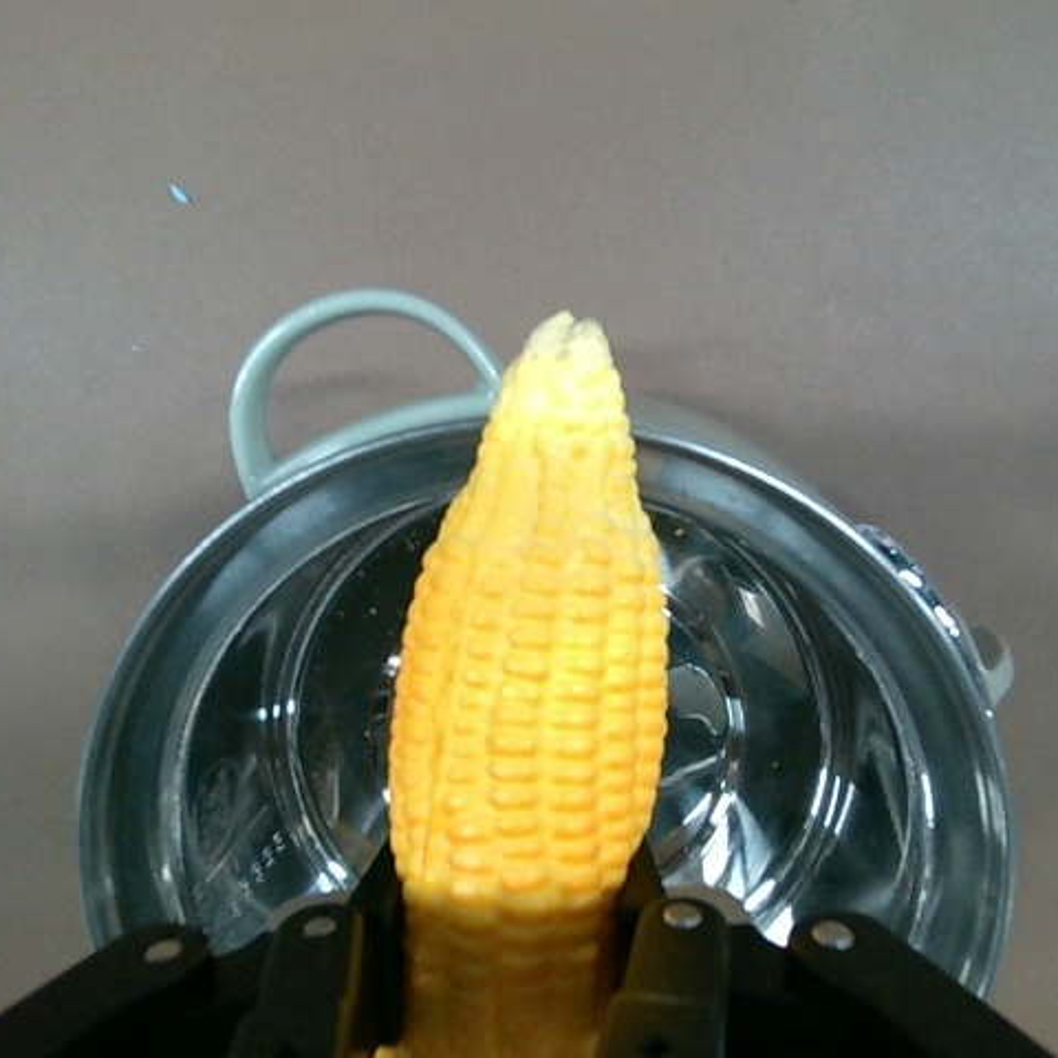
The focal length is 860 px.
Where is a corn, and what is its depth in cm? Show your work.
Location: (532, 682)
Opposite edges: (396, 680), (667, 694)
Apparent span = √((667 - 396)² + (694 - 680)²) = 271 px
Real span ≈ 4.0 cm
Depth = focal length · real span / apparent span = 860 · 4.0 / 271 = 12.7 cm
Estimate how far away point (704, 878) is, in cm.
31.4
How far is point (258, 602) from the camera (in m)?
0.213
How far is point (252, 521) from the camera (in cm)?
20.0
